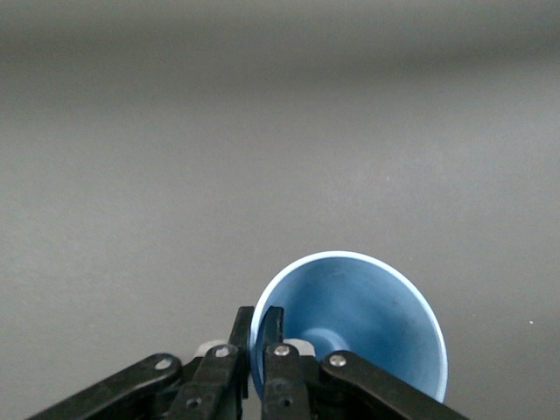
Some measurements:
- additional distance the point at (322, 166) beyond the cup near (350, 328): 15 centimeters
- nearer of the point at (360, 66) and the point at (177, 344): the point at (177, 344)
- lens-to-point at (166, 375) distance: 11 centimeters
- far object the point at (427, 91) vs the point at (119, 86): the point at (427, 91)
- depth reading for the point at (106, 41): 35 centimeters
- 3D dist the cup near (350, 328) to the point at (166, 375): 13 centimeters
